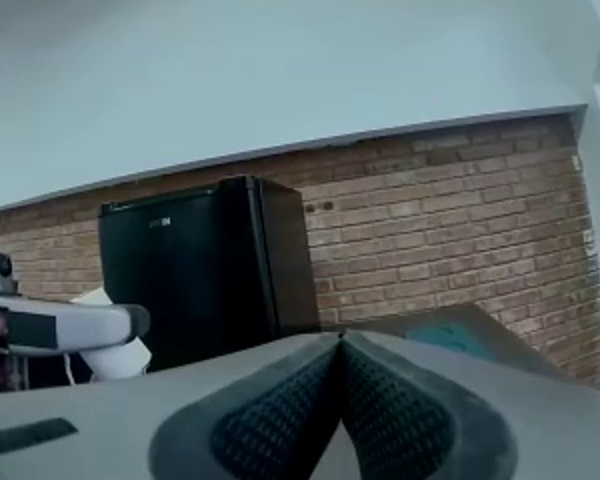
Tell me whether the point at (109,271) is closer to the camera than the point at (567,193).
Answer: Yes
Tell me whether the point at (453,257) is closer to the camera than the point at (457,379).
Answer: No
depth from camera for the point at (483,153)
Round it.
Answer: 99cm
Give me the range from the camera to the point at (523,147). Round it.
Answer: 95cm
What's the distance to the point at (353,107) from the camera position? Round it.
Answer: 95cm
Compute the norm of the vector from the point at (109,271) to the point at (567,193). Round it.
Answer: 153cm
